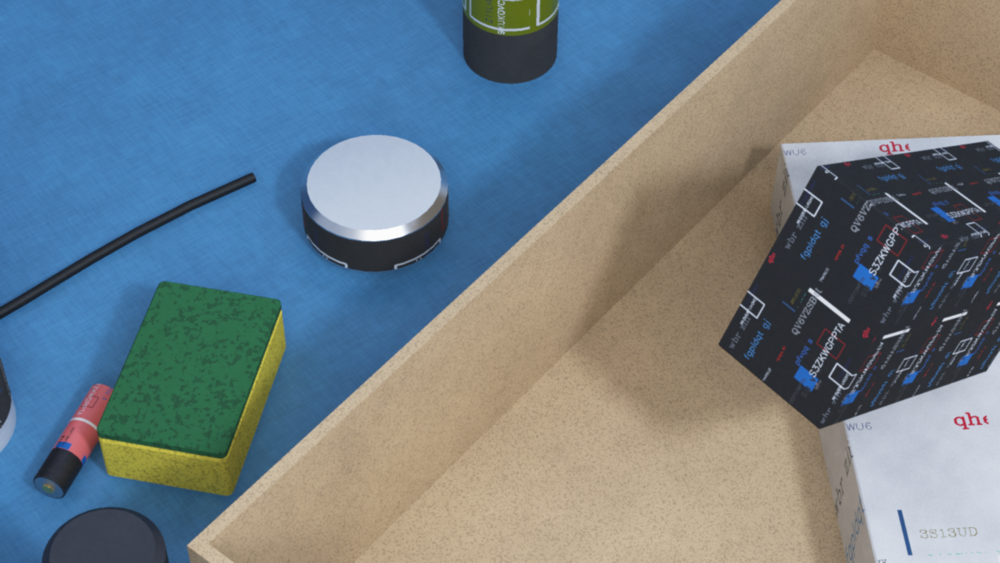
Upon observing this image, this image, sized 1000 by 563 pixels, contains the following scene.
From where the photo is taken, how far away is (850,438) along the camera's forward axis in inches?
38.58

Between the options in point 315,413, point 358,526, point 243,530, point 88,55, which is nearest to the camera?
point 243,530

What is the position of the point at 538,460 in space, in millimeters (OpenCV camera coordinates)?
(20, 94, 1037)

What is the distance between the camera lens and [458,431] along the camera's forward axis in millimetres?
1019

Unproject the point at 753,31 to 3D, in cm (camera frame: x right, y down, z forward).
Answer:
(14.0, -13.8, 108.8)

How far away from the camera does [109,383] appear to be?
107.4 cm

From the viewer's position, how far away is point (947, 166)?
3.062ft

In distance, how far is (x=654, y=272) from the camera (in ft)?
3.694

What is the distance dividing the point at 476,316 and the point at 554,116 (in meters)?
0.277

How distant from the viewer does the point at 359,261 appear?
1.117m

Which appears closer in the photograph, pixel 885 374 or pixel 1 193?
pixel 885 374

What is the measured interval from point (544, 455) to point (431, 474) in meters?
0.063

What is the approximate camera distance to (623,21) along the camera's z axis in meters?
1.275

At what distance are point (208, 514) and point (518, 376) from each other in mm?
178

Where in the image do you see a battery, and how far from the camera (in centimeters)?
(73, 445), 102.4 centimeters

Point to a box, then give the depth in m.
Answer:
(878, 284), 0.854 m

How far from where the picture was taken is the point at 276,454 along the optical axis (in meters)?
1.043

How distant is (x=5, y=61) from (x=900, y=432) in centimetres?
61.7

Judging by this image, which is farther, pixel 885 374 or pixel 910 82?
pixel 910 82
